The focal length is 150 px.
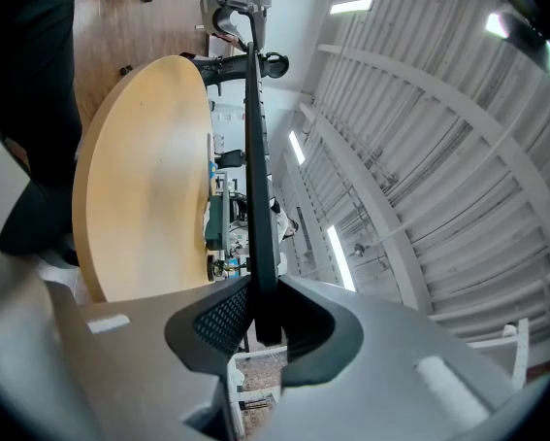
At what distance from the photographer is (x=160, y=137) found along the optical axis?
0.199 metres

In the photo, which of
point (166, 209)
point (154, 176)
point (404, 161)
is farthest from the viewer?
point (404, 161)

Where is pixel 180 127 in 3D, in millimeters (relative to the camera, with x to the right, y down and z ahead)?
(-236, -227, 283)

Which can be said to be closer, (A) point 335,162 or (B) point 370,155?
(B) point 370,155

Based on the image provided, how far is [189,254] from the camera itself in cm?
41.7

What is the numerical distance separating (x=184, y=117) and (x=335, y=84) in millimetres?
3733

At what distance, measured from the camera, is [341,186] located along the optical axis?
279.9 cm

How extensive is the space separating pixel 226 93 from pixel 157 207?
162.70 inches

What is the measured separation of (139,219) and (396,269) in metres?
2.242

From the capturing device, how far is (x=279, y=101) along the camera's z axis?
10.350 ft

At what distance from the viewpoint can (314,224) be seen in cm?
368.0

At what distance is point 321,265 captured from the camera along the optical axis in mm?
3293

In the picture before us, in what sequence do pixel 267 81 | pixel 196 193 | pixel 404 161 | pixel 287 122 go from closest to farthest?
pixel 196 193
pixel 404 161
pixel 267 81
pixel 287 122

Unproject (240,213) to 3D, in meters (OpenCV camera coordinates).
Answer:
(-0.312, -0.063, 1.284)

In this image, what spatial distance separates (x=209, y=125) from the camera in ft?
2.015

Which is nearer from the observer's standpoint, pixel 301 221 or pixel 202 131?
pixel 202 131

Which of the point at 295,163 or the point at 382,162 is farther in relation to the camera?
the point at 295,163

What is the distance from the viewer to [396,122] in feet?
4.847

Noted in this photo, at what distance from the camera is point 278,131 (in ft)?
13.148

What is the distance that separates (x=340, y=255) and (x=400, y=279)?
88.5 centimetres

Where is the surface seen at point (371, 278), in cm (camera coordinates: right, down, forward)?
(165.4, 102.7, 224.1)

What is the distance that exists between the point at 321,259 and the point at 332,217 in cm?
102.5

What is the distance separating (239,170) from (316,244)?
3.337 metres
